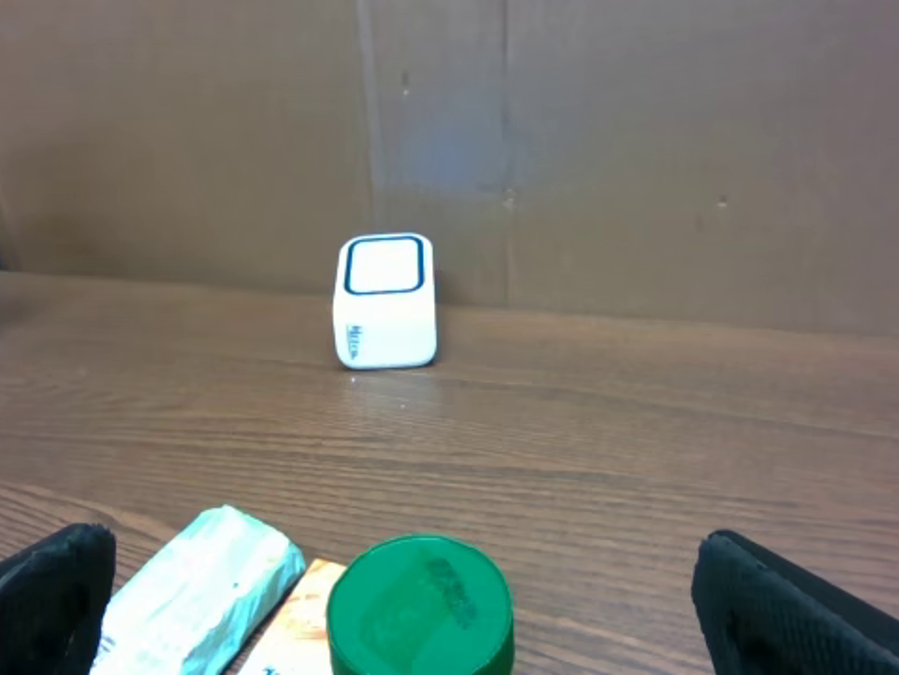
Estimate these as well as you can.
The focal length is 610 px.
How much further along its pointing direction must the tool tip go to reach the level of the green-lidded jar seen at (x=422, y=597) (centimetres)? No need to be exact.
9

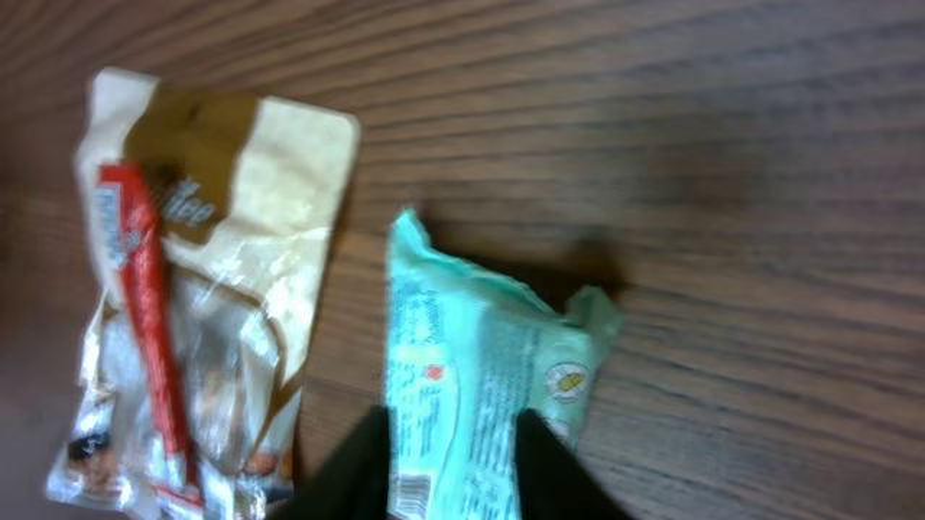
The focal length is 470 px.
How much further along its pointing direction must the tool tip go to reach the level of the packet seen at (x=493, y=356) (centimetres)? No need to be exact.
4

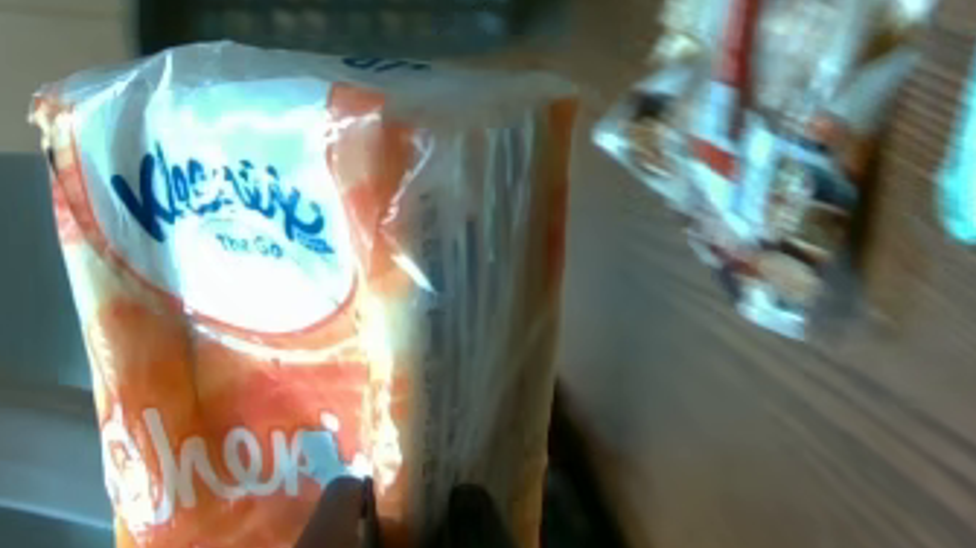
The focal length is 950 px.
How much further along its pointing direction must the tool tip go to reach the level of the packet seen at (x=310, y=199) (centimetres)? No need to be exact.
1

